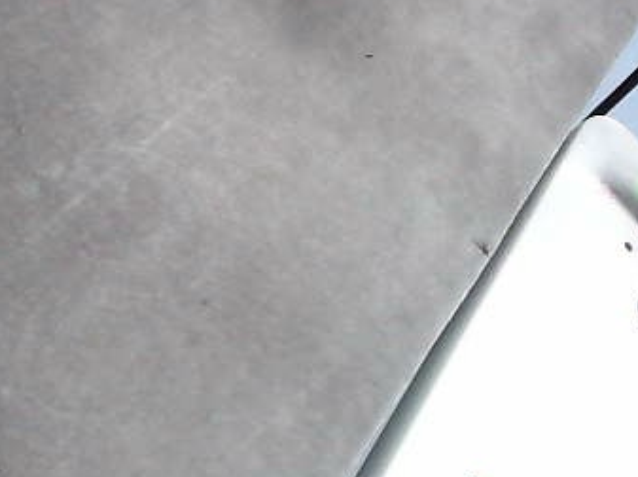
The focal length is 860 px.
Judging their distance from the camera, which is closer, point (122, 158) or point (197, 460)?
point (197, 460)

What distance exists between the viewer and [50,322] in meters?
0.281

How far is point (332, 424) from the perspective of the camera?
32.7 centimetres

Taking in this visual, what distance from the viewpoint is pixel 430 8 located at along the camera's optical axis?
0.466m

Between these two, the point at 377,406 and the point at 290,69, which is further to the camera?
the point at 290,69

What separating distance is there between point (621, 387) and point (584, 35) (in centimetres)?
22.1

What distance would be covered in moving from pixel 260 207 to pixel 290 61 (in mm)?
80

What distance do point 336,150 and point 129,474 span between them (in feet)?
0.578

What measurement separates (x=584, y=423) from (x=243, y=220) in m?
0.184

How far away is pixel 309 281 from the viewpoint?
0.349 meters

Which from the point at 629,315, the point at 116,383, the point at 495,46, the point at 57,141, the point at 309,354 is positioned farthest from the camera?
the point at 495,46

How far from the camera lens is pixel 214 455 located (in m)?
0.295

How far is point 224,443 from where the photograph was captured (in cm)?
29.9

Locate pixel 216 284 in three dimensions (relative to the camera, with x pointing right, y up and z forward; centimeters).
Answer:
(-3.9, -1.8, 32.4)

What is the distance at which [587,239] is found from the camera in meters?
0.457

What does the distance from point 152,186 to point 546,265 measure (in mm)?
205

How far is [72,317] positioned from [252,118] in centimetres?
12.5

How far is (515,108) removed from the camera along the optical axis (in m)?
0.471

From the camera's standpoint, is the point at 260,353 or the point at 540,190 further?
the point at 540,190

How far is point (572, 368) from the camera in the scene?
16.16 inches

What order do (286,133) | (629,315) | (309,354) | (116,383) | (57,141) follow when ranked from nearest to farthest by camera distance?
(116,383) < (57,141) < (309,354) < (286,133) < (629,315)

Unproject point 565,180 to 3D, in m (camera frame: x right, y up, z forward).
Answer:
(0.127, 0.029, 0.468)

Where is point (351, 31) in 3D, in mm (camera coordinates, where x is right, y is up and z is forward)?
(15, 99, 425)
